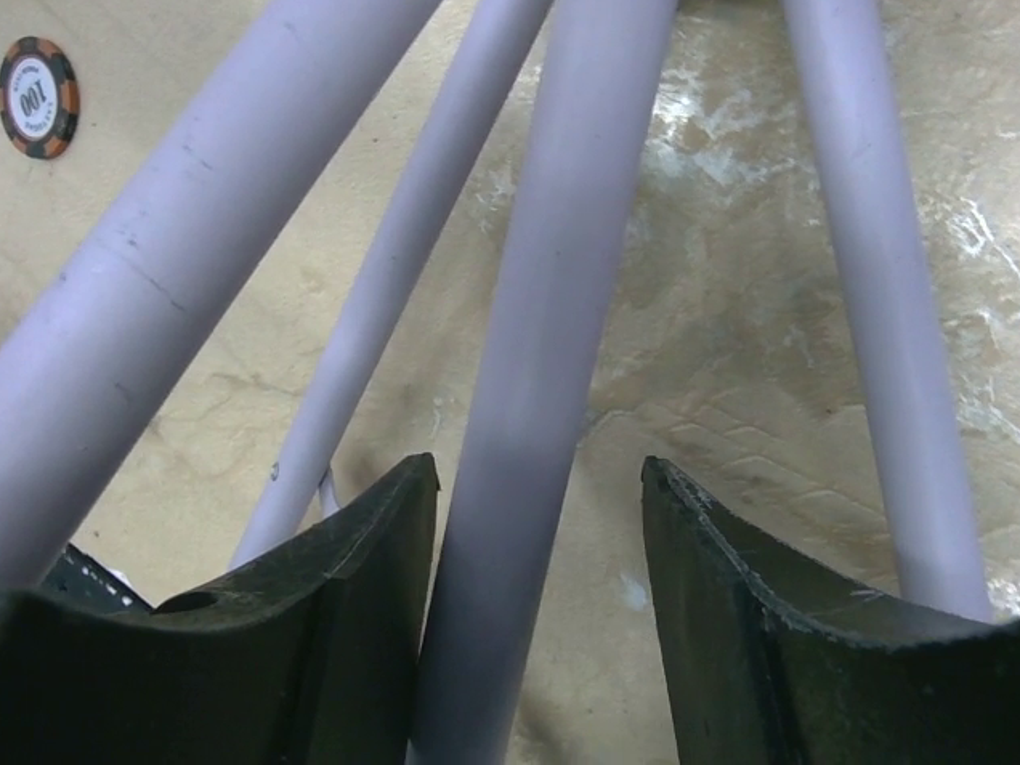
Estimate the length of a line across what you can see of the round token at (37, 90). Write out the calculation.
Real span ≈ 4.1 cm
Opposite edges: (34, 36), (43, 160)
Apparent span = sqrt((43 - 34)^2 + (160 - 36)^2) = 124 px
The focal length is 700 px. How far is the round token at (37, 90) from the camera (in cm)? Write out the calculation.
Depth = focal length * real span / apparent span = 700 * 4.1 / 124 = 23.1 cm
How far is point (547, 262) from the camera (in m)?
0.099
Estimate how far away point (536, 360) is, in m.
0.101
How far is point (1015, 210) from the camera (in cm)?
13.1
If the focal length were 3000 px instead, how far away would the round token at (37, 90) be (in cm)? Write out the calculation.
Depth = focal length * real span / apparent span = 3000 * 4.1 / 124 = 99.2 cm
